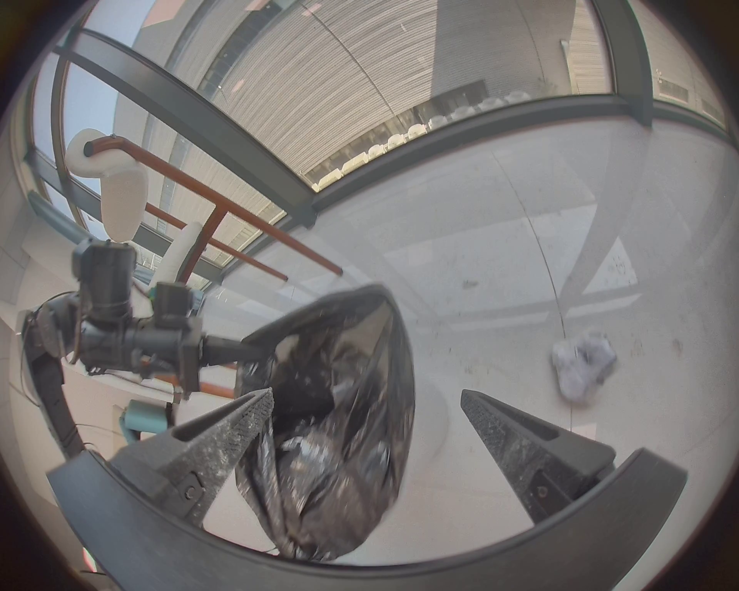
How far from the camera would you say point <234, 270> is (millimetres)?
1470 mm
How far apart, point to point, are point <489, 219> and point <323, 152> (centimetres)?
69.5 cm
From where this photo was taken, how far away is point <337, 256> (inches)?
26.8 in
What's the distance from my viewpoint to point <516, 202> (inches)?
14.7 in
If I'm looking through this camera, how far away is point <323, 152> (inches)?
27.7 in
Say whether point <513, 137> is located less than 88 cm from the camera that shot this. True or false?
true
